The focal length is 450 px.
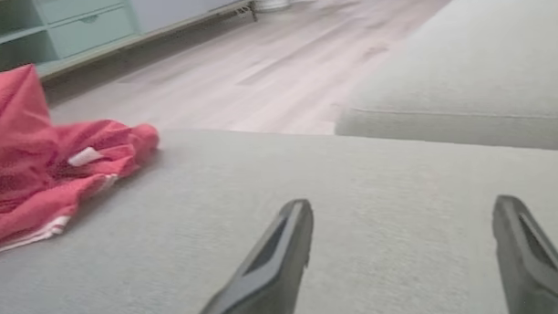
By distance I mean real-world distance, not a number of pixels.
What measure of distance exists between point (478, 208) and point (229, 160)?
11.09 inches

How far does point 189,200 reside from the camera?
442 mm

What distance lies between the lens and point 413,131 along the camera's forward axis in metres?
0.617

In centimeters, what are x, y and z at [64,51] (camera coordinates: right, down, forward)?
(-94.8, -47.5, 234.8)

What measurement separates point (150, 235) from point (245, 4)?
3103mm

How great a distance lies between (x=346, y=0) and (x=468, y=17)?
286.7 centimetres

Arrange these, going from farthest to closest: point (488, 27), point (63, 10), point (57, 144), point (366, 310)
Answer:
point (63, 10), point (488, 27), point (57, 144), point (366, 310)

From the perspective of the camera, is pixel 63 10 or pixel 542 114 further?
pixel 63 10

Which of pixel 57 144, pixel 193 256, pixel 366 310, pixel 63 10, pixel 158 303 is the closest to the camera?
pixel 366 310

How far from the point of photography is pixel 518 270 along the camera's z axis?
0.253 ft

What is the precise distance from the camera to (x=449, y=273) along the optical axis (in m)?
0.263

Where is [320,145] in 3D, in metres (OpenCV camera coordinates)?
(0.046, -0.013, 0.504)

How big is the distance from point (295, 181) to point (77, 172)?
0.254 meters

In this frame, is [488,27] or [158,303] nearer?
[158,303]

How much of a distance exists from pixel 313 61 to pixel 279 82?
288 millimetres

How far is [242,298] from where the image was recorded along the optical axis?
0.083 m

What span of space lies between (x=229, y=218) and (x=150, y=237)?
0.209 feet

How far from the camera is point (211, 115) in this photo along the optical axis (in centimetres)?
178.9

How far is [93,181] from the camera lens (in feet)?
1.543

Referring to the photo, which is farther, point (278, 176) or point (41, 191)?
point (41, 191)

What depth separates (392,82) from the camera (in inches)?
27.15

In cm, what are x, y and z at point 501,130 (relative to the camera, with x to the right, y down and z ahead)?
(28.9, -3.7, 54.5)

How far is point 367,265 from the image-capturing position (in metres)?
0.292
